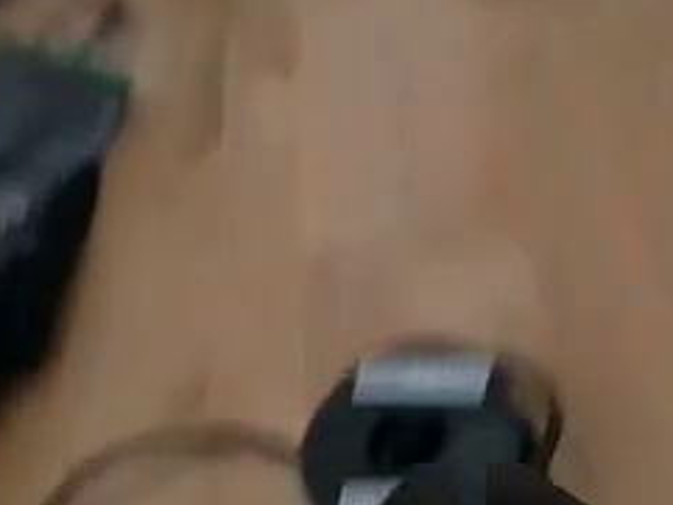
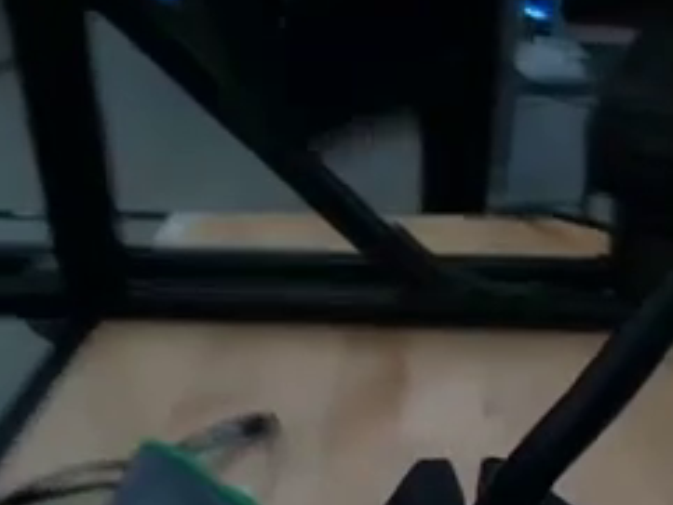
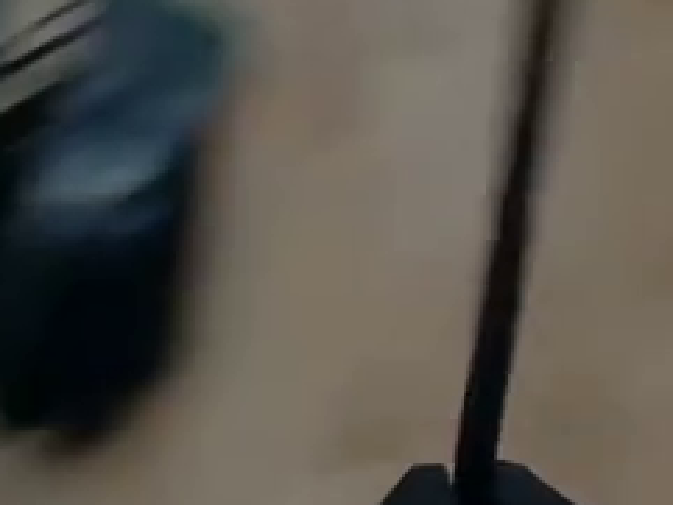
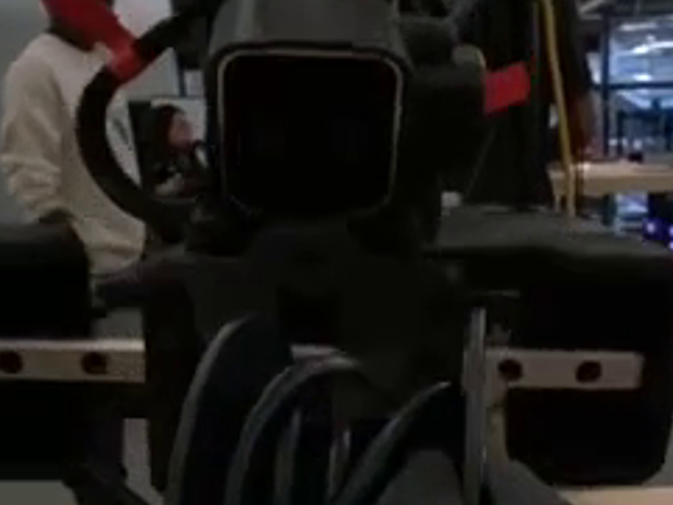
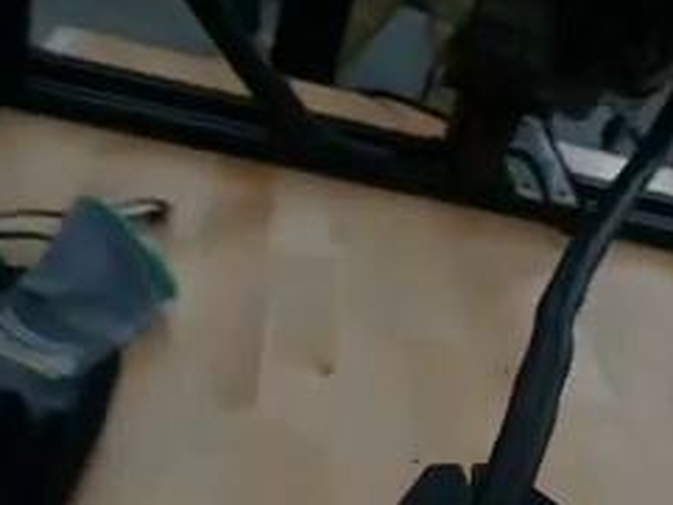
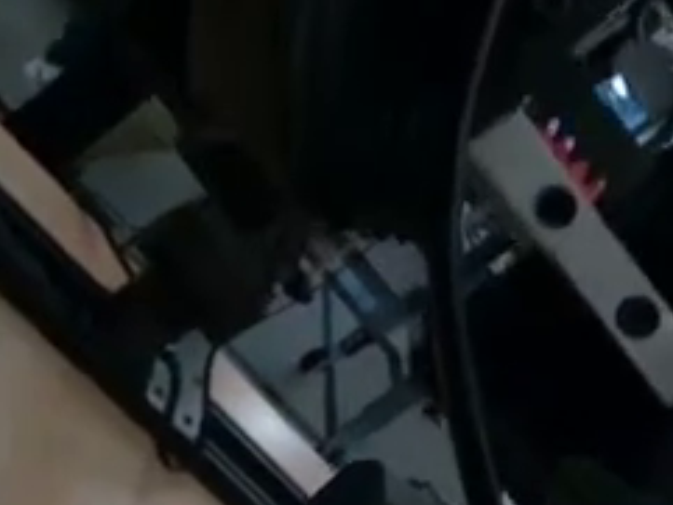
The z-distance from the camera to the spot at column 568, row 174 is 14.1 cm.
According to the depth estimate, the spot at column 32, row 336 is 58.8 cm from the camera.
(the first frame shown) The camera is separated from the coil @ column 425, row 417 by 25.6 cm.
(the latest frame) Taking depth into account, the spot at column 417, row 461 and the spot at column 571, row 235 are 348.6 cm apart.
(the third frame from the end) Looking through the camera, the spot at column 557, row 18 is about 131.2 cm away.
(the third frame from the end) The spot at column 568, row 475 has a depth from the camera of 22.7 cm.
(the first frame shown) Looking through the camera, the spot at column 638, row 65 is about 36.6 cm away.
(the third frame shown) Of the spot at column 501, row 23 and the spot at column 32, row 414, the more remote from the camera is the spot at column 501, row 23.
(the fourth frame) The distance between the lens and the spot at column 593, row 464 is 22.7 cm.
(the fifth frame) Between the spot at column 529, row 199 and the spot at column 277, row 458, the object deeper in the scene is the spot at column 529, row 199.
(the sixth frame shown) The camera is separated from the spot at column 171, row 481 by 61.7 cm.
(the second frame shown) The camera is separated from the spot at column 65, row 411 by 50.7 cm.
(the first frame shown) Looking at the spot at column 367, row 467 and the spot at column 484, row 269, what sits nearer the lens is the spot at column 367, row 467.
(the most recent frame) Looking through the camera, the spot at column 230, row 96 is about 12.7 cm away.
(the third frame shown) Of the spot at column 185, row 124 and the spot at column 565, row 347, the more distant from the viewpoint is the spot at column 185, row 124.
